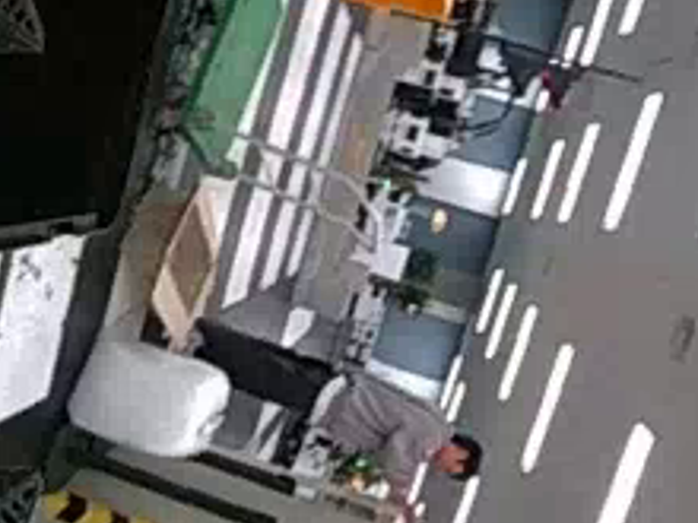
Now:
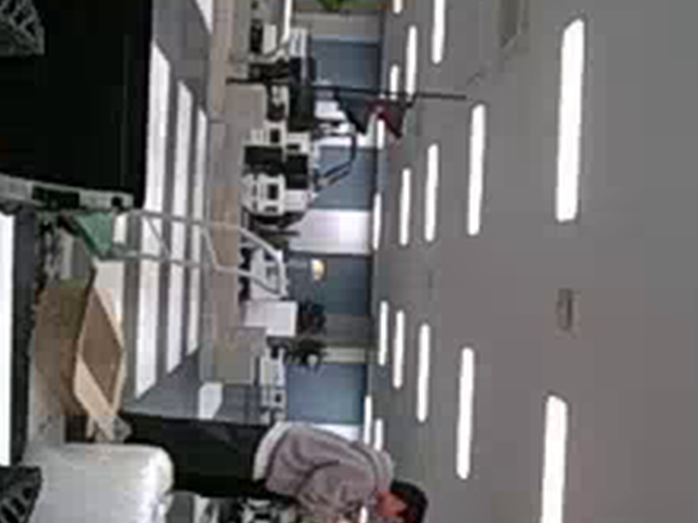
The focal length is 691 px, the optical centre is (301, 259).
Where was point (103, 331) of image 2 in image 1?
[196, 243]
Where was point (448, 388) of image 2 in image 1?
[538, 377]
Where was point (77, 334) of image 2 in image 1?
[167, 244]
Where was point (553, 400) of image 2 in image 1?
[641, 429]
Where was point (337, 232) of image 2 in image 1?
[470, 188]
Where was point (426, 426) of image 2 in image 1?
[505, 406]
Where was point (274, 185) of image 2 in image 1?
[416, 127]
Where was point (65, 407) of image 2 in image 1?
[146, 304]
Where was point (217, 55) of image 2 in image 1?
out of view
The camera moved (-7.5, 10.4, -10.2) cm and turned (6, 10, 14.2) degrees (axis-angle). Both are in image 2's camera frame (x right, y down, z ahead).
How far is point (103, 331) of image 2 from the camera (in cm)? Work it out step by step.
Same point in image 1: (196, 243)
Lens distortion: small
Corrected for the turn = (196, 243) rotated by (-6, -10, -14.2) degrees = (77, 359)
Shift in y = 359 - 331 = 28 px
Pixels from centre = 359 - 259 = 100 px
Depth = (focal length · move down - pixels from centre · move ahead) / shift = (691 · 10.4 - 100 · (-10.2)) / 28 = (7186.4 - (-1020)) / 28 = 8206.4 / 28 = 293.1 cm
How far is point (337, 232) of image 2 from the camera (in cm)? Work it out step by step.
Same point in image 1: (470, 188)
Lens distortion: small
Corrected for the turn = (470, 188) rotated by (-6, -10, -14.2) degrees = (334, 238)
Shift in y = 238 - 232 = 6 px, too small to triangulate
Depth ≈ 1124.4 cm
